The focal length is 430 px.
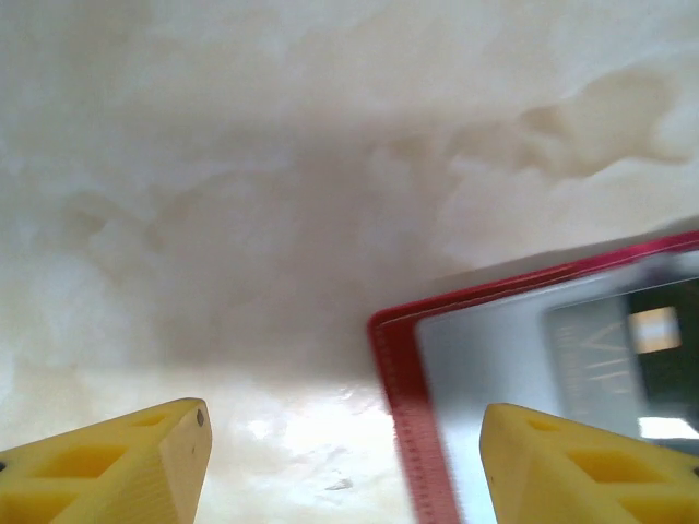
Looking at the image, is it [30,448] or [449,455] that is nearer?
[30,448]

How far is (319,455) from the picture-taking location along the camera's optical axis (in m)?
0.13

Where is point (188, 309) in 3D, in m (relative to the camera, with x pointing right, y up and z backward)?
(-0.046, -0.013, -0.127)

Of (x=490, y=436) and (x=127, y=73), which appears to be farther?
(x=127, y=73)

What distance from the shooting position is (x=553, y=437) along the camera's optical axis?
0.241 feet

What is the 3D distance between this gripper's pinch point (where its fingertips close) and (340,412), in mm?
37

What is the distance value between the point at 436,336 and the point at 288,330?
0.141ft

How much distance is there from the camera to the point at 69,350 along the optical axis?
0.429ft

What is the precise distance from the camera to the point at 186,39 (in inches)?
4.64

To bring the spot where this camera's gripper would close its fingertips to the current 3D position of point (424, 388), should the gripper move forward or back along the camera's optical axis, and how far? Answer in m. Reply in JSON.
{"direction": "forward", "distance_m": 0.033}

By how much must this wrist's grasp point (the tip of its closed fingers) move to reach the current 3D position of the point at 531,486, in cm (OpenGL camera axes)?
(3.1, -0.3, 2.3)

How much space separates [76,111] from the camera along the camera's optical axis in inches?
4.79

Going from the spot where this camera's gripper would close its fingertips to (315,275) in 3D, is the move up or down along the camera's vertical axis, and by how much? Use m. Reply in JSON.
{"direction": "up", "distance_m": 0.031}

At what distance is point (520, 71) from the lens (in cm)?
11.5

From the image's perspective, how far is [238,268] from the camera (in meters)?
0.12

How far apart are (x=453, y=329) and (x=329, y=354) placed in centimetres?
3.7

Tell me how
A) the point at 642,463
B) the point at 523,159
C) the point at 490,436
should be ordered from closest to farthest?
the point at 642,463
the point at 490,436
the point at 523,159

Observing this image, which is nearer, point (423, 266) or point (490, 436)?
point (490, 436)

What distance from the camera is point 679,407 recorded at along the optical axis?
0.12 meters

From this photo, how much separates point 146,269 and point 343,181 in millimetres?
63

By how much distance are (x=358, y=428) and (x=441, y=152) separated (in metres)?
0.08

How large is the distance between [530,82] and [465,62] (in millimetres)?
18

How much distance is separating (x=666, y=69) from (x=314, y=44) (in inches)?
3.71

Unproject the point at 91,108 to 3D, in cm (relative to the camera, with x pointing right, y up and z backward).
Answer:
(-7.2, 4.5, -12.1)

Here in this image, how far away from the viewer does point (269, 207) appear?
4.82 inches

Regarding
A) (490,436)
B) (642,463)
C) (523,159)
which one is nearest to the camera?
(642,463)

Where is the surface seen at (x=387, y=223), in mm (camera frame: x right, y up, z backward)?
(13, 12, -121)
